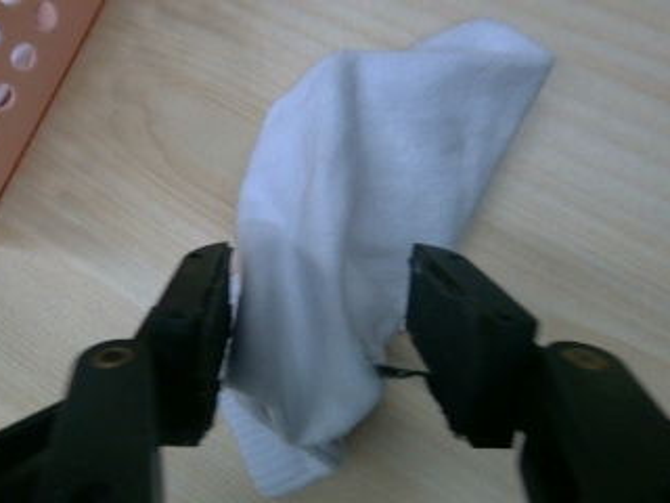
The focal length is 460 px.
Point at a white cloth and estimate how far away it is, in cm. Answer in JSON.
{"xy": [390, 130], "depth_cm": 12.0}
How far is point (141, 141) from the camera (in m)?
0.165
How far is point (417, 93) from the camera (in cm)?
10.7
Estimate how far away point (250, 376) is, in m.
0.098
